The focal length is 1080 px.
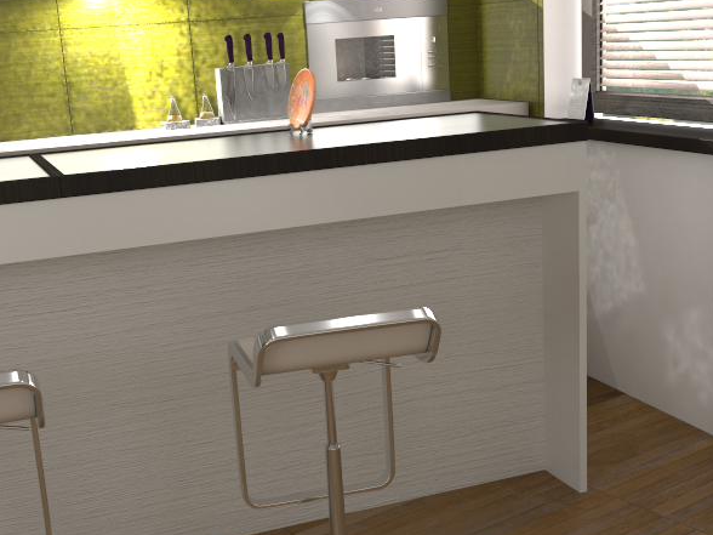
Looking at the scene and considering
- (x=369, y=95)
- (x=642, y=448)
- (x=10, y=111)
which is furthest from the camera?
(x=369, y=95)

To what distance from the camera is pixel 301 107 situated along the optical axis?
3288mm

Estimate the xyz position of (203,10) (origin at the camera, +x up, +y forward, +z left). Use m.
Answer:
(1.05, 4.43, 0.63)

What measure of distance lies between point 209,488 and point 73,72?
78.2 inches

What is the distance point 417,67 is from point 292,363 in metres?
2.81

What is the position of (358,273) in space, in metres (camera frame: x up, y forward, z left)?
(-0.02, 3.13, 0.00)

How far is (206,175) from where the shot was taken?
2696 millimetres

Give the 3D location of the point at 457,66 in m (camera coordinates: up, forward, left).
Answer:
(0.90, 4.90, -0.45)

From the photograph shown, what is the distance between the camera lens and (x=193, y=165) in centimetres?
268

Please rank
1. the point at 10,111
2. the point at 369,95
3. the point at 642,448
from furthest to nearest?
the point at 369,95 > the point at 10,111 > the point at 642,448

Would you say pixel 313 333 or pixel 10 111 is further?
pixel 10 111

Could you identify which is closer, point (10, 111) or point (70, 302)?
point (70, 302)

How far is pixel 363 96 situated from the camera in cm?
474

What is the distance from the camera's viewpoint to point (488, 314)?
3316 millimetres

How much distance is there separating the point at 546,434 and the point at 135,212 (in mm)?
1569

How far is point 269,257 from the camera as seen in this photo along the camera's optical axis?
302 centimetres

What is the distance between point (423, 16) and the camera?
4777 mm

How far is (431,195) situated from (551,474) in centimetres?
109

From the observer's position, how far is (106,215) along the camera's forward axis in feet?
8.61

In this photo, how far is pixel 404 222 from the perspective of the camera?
315 cm

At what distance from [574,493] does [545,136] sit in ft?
3.64

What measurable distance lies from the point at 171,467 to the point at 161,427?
13 centimetres

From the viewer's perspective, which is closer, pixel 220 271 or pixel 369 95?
pixel 220 271
